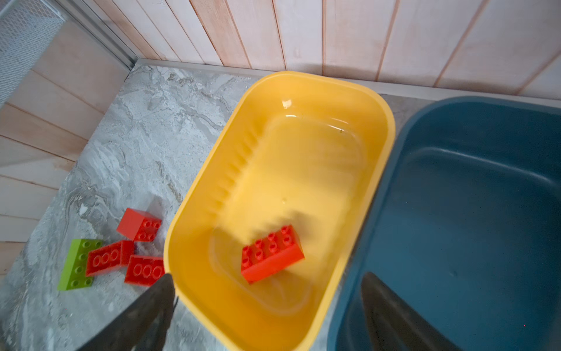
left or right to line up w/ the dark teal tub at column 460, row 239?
right
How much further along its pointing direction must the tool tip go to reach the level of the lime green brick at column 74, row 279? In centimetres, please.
12.2 cm
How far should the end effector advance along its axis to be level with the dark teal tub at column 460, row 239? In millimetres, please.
72 mm
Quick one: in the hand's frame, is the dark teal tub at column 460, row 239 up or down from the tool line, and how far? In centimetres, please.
down: 4.1 cm
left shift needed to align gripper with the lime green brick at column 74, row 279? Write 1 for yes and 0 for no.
1
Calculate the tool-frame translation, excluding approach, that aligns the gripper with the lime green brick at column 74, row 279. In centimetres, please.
left: 28.0 cm / down: 16.5 cm
